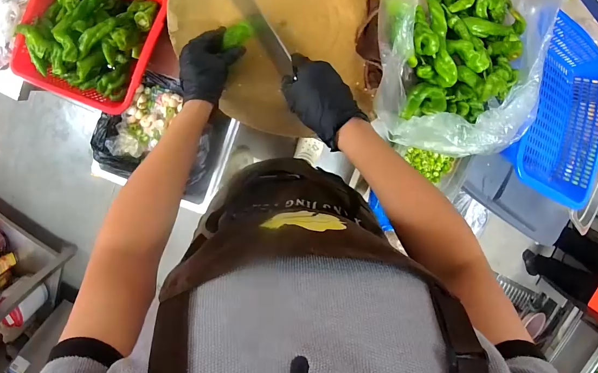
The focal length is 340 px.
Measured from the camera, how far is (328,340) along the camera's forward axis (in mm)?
179

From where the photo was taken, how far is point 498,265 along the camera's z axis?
1.850 meters

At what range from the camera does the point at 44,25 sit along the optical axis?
1.417ft

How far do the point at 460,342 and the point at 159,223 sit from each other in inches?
12.16

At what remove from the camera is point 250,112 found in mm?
510

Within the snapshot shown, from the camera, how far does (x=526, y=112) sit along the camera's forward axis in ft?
1.376

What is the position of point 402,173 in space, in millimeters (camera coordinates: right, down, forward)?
(114, -14, 356)

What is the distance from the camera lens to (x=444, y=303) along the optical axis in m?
0.207

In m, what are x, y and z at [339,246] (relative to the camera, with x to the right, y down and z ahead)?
(0.032, 0.046, 0.255)

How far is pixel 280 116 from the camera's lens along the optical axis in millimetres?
507

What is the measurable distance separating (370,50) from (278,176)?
25.4cm

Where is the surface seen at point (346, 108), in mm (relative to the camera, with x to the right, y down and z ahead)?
(57, -91, 384)

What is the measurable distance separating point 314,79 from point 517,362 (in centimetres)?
34.9

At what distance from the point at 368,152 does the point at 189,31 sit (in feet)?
1.102

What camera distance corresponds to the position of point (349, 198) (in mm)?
490

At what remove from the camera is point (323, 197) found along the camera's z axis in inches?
18.58
